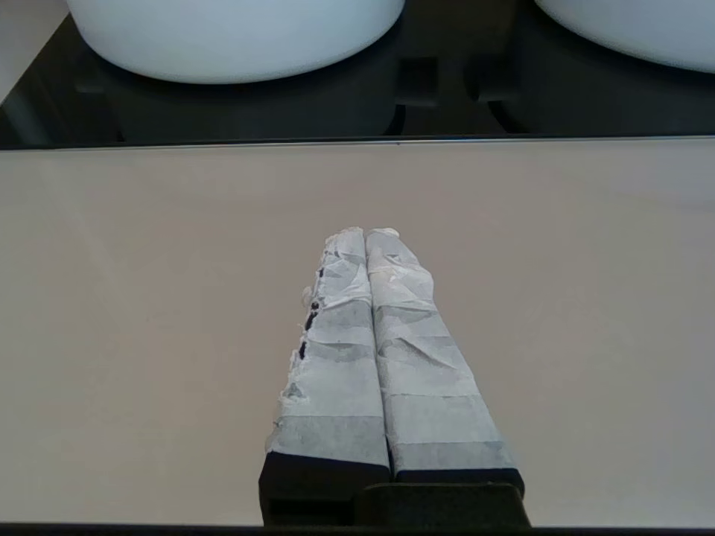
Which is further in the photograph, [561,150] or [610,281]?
[561,150]

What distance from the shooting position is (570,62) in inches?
16.65

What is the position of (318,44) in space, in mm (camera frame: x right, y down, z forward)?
(-32, -182, 394)

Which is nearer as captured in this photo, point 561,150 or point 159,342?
point 159,342

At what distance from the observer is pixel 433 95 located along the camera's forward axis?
39.1 cm

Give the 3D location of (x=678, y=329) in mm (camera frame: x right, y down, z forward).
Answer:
(169, 32, 265)

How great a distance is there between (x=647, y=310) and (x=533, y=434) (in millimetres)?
103

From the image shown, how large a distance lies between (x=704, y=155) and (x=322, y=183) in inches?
10.62

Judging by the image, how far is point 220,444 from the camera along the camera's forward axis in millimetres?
220

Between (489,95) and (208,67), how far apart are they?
225 millimetres

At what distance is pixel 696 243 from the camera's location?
0.999 ft

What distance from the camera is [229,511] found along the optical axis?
0.202m

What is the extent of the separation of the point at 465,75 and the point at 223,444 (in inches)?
13.48

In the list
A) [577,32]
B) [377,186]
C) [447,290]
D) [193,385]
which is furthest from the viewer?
[577,32]

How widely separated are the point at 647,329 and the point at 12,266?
1.206 ft

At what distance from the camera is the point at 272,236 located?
11.78 inches

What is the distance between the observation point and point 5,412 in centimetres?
22.7

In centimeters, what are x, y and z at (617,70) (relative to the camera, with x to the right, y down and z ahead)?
(21.4, -16.4, 41.6)

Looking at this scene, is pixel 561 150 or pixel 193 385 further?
pixel 561 150

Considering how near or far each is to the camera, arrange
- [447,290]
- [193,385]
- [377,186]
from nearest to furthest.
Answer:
[193,385]
[447,290]
[377,186]

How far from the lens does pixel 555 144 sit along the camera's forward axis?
359mm

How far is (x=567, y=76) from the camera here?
1.346 feet

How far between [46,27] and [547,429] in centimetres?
57.4
